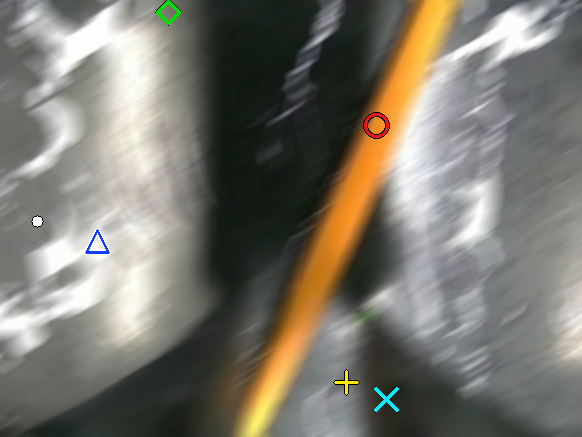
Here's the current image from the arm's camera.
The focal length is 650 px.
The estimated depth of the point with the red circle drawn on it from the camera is 5.2 in.
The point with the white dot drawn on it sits 5.6 in from the camera.
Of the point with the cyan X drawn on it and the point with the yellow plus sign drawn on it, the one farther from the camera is the point with the yellow plus sign drawn on it.
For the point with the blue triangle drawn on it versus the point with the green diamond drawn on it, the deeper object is the point with the blue triangle drawn on it.
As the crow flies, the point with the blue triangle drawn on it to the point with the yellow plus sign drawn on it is 2.8 in.
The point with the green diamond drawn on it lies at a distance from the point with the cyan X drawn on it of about 3.3 in.
